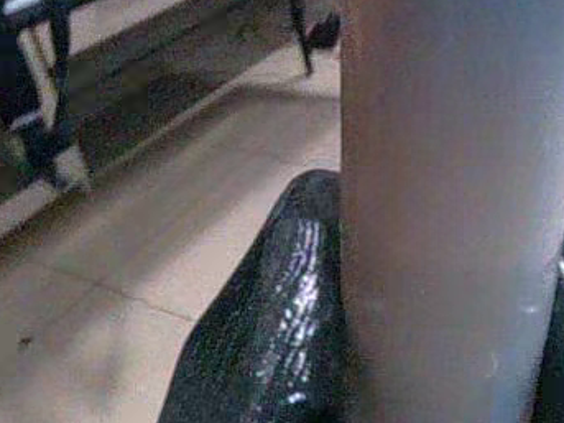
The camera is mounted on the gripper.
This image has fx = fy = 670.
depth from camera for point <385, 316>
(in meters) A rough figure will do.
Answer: 0.06 m
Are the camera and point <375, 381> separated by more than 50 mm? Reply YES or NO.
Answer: YES
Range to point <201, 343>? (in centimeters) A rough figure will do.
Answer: 6 cm
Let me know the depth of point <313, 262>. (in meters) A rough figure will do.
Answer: 0.07 m
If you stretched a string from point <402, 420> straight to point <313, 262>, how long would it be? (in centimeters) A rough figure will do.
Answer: 2 cm
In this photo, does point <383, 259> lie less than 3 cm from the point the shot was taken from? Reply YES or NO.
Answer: NO
